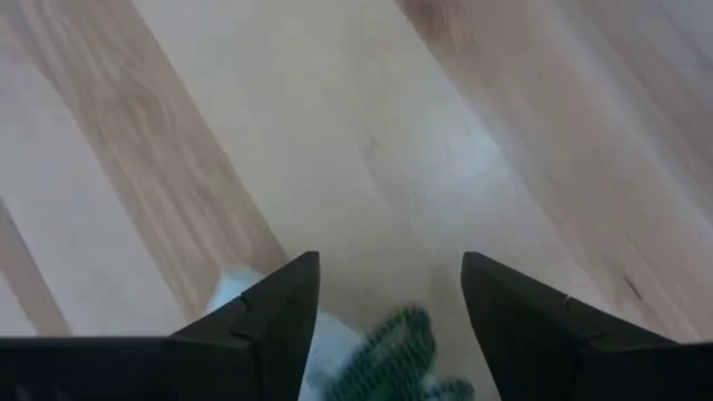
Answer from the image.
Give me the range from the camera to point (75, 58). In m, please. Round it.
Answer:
0.15m.
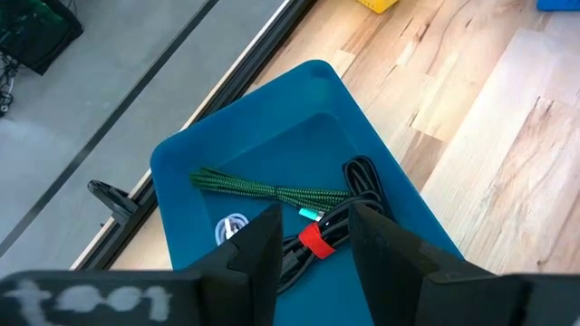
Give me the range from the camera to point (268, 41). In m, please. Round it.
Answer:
0.35m.
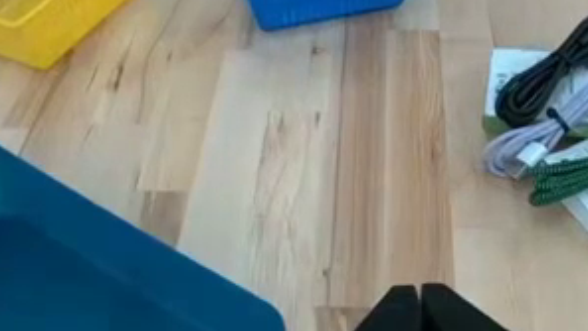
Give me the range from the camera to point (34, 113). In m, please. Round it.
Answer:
0.51m.
